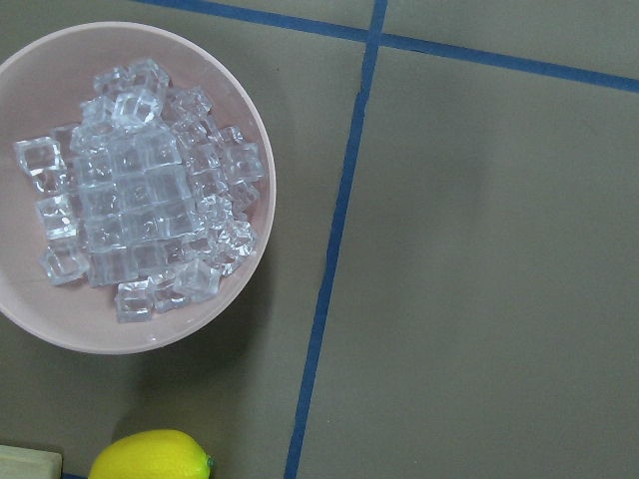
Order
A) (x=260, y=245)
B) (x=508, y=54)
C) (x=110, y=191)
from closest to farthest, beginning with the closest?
(x=260, y=245), (x=110, y=191), (x=508, y=54)

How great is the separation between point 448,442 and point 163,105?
0.339 m

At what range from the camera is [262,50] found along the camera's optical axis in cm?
37.2

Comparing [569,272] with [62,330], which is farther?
[569,272]

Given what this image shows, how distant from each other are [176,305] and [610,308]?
0.338 meters

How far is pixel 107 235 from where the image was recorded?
1.043 feet

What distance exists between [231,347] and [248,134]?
6.84 inches

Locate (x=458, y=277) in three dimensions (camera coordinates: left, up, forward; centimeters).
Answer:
(-11.1, -3.2, 37.2)

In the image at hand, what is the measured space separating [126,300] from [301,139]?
0.180 metres

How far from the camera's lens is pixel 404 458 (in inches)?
14.75

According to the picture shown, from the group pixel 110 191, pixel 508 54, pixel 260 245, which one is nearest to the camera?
pixel 260 245

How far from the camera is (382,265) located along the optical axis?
373 mm

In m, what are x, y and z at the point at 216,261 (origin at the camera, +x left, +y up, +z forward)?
(0.073, -0.017, 0.322)

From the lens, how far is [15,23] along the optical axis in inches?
14.81

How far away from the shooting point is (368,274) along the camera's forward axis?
0.373 m

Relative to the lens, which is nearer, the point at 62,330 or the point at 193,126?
the point at 62,330

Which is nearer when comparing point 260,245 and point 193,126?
point 260,245

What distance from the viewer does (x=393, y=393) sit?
37.4 cm

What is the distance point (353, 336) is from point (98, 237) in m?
0.205

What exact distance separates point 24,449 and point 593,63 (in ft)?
1.825

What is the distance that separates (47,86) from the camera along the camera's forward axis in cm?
30.7

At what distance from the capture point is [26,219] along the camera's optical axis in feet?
1.066

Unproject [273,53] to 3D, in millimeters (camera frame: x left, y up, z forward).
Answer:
(38, 149, 372)
